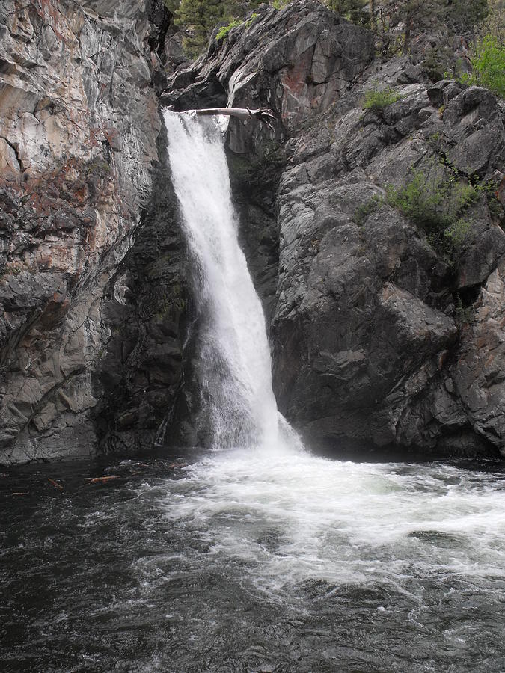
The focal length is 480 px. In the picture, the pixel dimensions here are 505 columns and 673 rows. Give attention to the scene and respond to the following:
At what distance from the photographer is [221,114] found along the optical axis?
877 inches

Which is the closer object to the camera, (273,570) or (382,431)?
(273,570)

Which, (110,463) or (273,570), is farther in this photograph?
(110,463)

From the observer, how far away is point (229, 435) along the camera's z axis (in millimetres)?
15867

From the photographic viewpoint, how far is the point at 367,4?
24.1 m

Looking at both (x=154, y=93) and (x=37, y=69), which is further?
(x=154, y=93)

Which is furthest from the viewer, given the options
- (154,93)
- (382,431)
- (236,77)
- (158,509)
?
(236,77)

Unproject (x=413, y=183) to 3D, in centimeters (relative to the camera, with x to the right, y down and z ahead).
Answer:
(522, -496, 1550)

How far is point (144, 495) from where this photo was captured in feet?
34.3

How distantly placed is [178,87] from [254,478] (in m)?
24.7

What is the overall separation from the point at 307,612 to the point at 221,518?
10.9 feet

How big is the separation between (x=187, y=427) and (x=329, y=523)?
27.2 feet

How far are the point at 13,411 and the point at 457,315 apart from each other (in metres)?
13.4

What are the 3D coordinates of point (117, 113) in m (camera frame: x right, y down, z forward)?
(-4.54, -7.49, 16.03)

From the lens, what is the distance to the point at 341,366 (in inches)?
570

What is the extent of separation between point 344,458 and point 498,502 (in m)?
5.28

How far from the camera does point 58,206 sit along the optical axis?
1291 cm

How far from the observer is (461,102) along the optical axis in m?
16.3

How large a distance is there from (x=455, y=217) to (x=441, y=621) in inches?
505

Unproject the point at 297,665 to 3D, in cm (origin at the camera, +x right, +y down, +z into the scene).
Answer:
(47, 345, 501)

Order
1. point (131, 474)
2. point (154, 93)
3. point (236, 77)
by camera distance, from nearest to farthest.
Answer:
point (131, 474) → point (154, 93) → point (236, 77)

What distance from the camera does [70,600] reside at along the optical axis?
6211mm

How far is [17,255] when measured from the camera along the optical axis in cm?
1198
